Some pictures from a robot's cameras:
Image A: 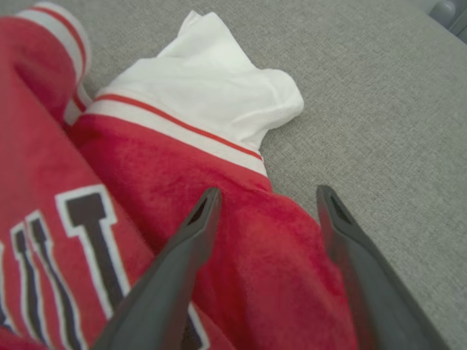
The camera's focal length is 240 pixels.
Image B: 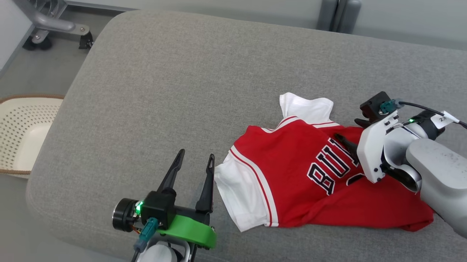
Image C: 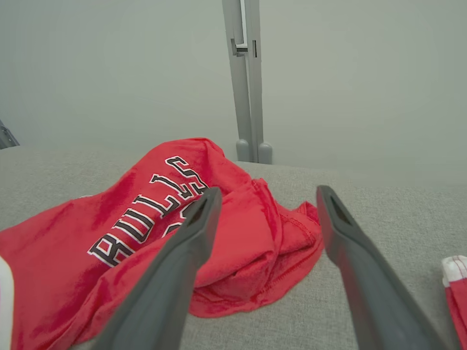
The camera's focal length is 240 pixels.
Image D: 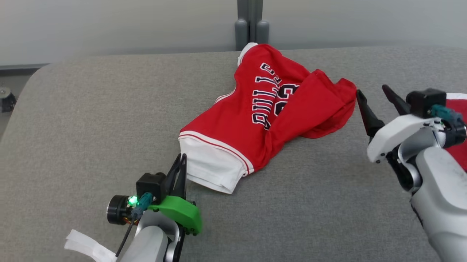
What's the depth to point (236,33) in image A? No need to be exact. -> ~0.17 m.
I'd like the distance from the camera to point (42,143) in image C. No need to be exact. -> ~1.01 m.
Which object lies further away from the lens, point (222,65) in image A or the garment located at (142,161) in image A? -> Point (222,65) in image A.
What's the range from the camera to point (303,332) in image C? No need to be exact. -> ~0.19 m.
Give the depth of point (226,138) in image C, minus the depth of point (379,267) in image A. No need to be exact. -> 0.66 m.
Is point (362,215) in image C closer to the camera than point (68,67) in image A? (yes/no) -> No.
